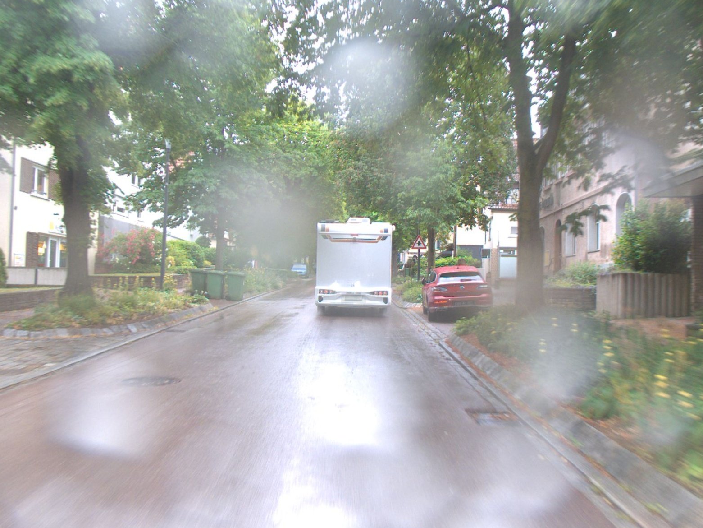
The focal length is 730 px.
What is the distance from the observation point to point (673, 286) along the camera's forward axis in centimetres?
1915

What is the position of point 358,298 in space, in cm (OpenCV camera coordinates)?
(19, 96, 2091)

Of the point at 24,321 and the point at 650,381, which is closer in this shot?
the point at 650,381

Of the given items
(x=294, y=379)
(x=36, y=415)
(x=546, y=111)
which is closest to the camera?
(x=36, y=415)

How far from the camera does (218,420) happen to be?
713 cm

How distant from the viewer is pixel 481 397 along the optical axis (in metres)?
8.62

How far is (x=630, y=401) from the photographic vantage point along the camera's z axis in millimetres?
6221

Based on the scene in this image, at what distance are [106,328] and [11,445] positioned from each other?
345 inches

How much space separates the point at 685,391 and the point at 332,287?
50.6 ft

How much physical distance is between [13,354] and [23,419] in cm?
480

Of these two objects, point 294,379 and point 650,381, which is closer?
point 650,381

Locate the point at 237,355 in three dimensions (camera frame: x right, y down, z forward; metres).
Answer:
(-1.91, 1.46, 12.19)

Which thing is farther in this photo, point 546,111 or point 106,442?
point 546,111

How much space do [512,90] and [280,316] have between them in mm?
10550

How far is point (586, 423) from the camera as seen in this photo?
266 inches

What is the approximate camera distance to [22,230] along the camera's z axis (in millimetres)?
30934

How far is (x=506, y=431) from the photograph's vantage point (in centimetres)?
707

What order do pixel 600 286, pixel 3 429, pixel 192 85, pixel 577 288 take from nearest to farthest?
pixel 3 429 < pixel 192 85 < pixel 600 286 < pixel 577 288

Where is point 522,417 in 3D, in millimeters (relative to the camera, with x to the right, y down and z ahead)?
(1839, 1568, 7800)

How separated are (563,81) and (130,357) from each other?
27.7 ft

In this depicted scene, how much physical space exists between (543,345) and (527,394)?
2.00 feet

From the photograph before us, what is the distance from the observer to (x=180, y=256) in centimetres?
4150

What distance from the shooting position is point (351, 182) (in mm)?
30806
